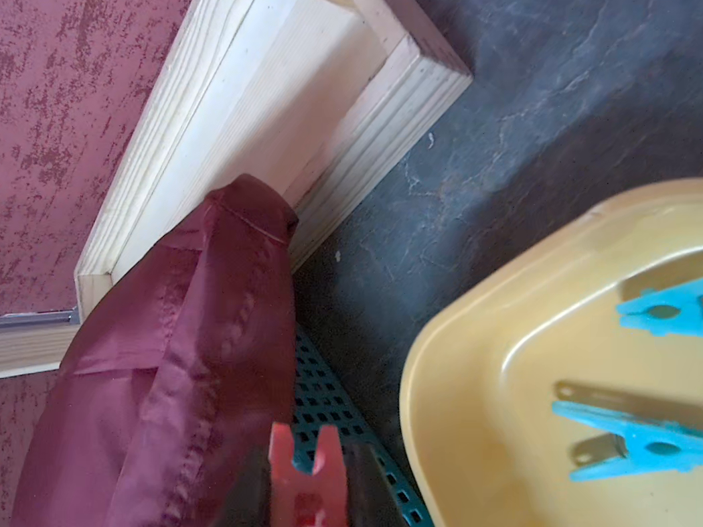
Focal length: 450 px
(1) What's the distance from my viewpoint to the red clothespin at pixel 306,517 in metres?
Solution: 0.074
